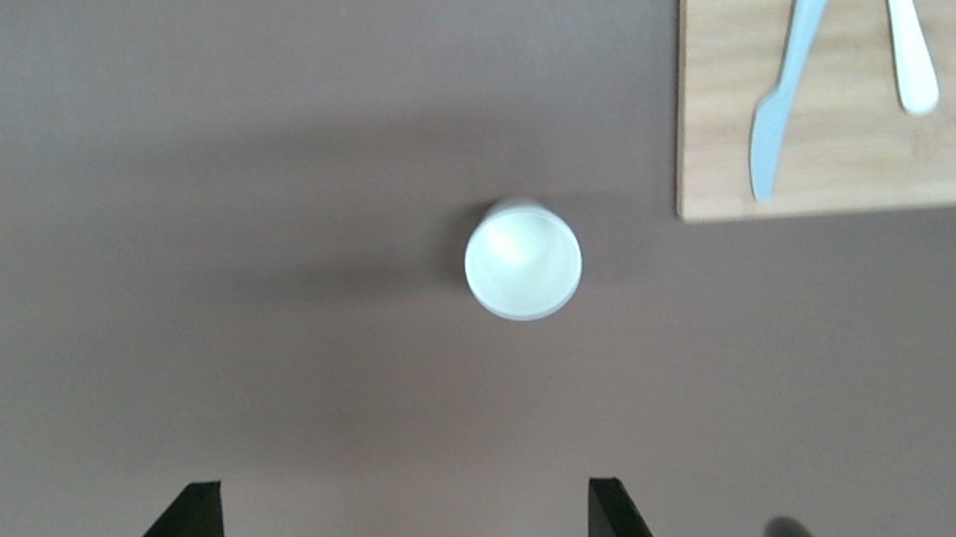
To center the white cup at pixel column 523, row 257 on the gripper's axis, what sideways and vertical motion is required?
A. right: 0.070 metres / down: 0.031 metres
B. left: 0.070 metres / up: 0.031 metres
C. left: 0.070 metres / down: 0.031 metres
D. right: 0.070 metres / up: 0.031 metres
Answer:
D
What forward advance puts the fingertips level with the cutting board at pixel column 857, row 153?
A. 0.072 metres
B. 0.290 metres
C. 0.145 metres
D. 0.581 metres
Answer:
B
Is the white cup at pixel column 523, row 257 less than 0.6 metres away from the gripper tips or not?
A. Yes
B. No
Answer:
A
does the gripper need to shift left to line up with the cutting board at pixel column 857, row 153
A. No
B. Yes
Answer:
A
